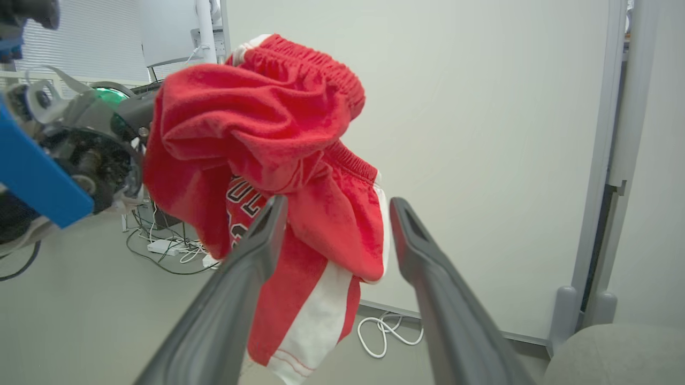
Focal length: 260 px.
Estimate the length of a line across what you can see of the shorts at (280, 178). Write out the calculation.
Real size ≈ 15.9 cm
Endpoints: (210, 64), (358, 305)
Size in the image = √((358 − 210)² + (305 − 64)²) = 283 px
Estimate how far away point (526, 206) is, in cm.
59.6
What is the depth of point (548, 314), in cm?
63.0
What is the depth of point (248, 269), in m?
0.07
